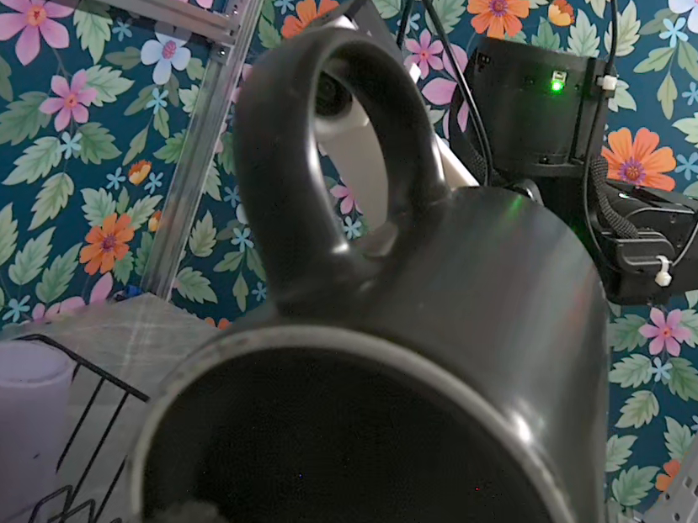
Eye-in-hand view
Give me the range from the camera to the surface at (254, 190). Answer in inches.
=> 4.0 in or so.
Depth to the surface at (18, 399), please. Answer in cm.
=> Estimated at 45.0 cm.
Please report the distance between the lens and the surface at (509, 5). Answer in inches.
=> Somewhere near 29.2 in.
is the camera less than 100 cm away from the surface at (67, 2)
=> Yes
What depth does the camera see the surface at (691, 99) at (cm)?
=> Close to 66.3 cm.
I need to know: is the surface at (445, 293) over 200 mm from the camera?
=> No
